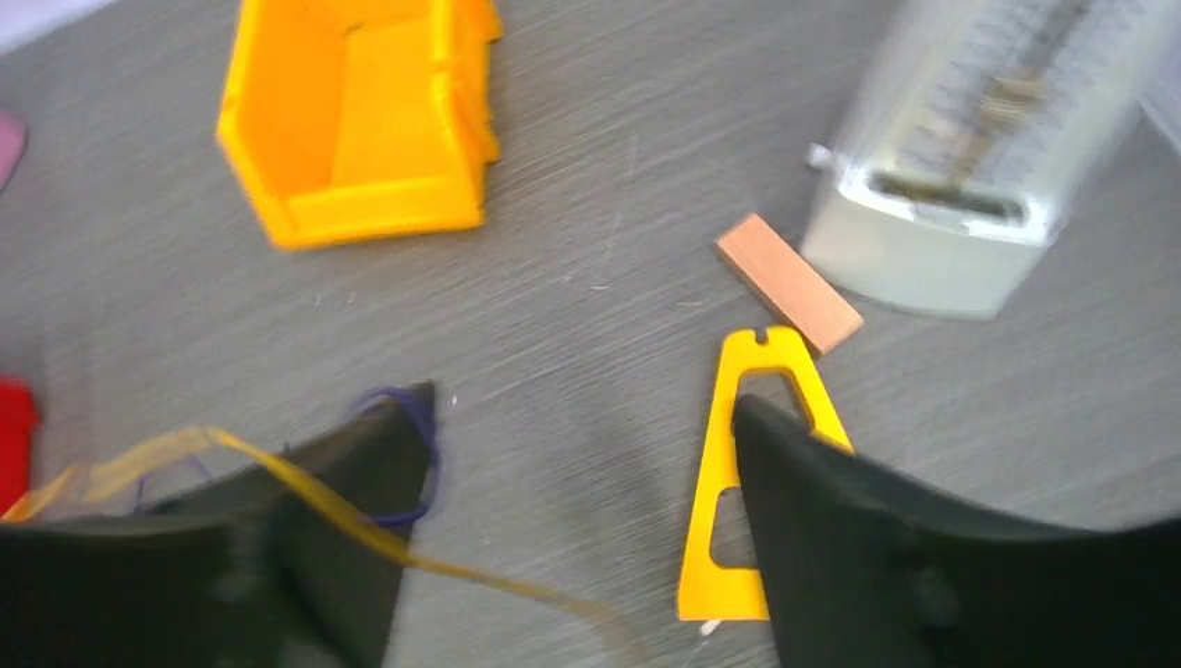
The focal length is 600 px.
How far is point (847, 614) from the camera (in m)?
0.083
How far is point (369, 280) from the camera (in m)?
0.346
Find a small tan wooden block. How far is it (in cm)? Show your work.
Position in the image: (769, 265)
Edges: (731, 228), (843, 340)
Span in pixels = √((843 - 731)² + (340 - 228)²) = 158 px
True span ≈ 7.6 cm
Depth = focal length · true span / span in pixels = 600 · 7.6 / 158 = 28.9 cm
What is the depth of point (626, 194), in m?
0.331
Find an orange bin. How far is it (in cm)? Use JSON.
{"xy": [354, 131], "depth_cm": 37.5}
